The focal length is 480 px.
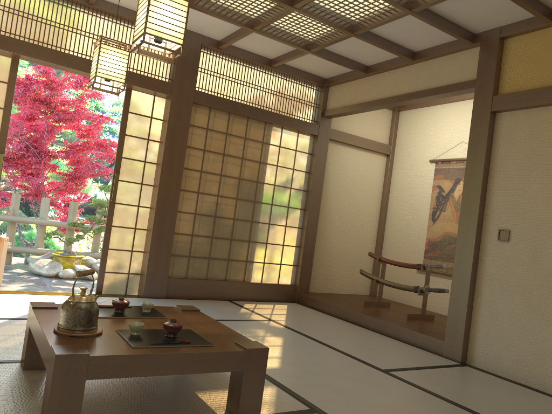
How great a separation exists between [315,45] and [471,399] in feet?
12.2

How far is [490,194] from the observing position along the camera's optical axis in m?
4.21

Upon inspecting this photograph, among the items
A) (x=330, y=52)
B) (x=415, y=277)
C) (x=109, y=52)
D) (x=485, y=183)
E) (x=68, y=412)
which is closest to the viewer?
(x=68, y=412)

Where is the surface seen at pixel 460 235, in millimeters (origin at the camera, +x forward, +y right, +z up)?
(4321, 1664, -256)

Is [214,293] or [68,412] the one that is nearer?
[68,412]

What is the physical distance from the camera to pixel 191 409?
238 cm

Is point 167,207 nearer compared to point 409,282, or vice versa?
point 167,207

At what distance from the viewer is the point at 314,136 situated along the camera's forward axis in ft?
21.0

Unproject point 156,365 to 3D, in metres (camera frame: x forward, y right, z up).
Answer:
(2.10, -0.53, -0.70)

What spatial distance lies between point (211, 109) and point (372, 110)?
191 cm

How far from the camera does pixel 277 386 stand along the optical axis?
2906mm

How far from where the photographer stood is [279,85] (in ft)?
20.0

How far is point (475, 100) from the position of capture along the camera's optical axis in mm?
4371

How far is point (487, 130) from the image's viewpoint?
4.23m

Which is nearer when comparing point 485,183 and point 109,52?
point 109,52

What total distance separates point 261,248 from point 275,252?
218 mm

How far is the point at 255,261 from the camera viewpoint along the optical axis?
600cm

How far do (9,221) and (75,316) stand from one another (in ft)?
17.8

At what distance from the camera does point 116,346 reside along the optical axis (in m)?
2.13

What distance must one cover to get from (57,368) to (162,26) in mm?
1723

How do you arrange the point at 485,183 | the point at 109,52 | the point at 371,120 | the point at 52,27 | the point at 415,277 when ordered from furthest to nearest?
the point at 371,120
the point at 415,277
the point at 52,27
the point at 485,183
the point at 109,52

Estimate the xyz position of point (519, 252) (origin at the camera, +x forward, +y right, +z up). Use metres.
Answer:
(3.92, 2.00, -0.37)

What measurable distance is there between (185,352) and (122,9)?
13.2ft
